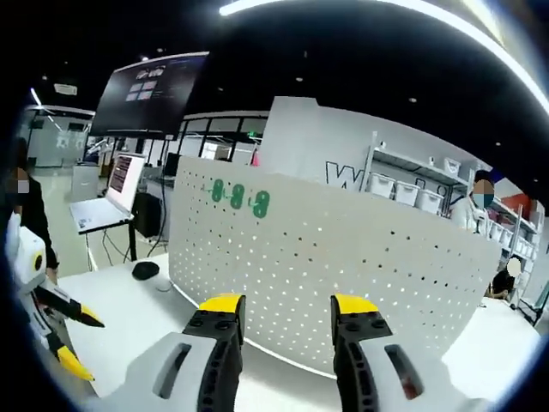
Estimate depth: the spot at (218, 200). Answer: 13.2 inches
What distance is the spot at (292, 366) from the camera at? Answer: 11.2 inches
What's the camera depth reading for the spot at (371, 287)? Answer: 9.2 inches
nearer the camera? the spot at (397, 137) or the spot at (264, 342) Answer: the spot at (264, 342)
